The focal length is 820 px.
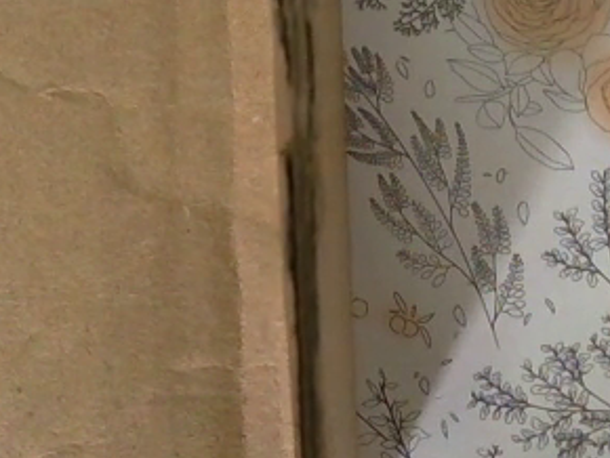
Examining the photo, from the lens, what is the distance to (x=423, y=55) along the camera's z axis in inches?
10.19

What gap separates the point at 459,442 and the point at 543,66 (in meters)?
0.118

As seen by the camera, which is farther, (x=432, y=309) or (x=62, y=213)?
(x=432, y=309)

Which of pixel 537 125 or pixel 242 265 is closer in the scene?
pixel 242 265

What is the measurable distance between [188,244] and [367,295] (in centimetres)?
6.5

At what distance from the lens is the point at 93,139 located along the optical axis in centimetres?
21.9

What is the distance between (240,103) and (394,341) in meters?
0.085

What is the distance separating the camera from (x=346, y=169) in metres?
0.251

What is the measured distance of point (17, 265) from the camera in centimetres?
21.2

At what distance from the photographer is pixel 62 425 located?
200 millimetres

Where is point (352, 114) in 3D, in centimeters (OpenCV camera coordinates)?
(1.5, -3.5, 25.7)

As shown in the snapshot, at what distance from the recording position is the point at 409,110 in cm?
25.7

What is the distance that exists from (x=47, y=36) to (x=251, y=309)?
0.304 ft

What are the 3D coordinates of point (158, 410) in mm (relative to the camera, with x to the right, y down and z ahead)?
(-36, 45, 199)

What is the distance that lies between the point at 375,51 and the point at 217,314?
0.340ft

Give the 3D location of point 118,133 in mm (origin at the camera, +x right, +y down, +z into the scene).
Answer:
(-49, -25, 218)

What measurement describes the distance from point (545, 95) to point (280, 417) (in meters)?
0.131

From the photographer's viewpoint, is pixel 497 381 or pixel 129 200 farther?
pixel 497 381

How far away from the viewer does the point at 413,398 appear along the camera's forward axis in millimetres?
245

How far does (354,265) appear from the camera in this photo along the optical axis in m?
0.251

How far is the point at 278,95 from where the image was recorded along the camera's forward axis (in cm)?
21.7
